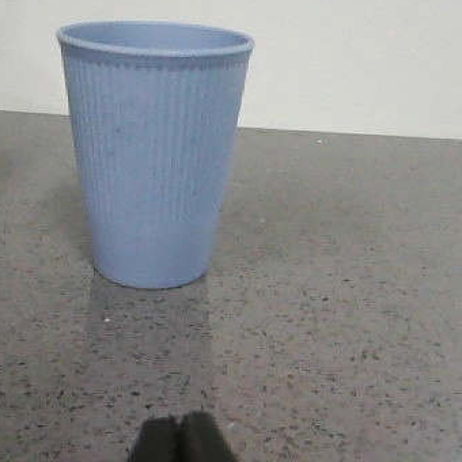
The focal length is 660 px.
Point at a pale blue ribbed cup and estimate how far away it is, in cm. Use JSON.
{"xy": [154, 87], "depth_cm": 24.7}
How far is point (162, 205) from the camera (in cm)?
27.7
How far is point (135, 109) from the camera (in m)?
0.252
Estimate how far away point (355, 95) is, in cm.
54.6
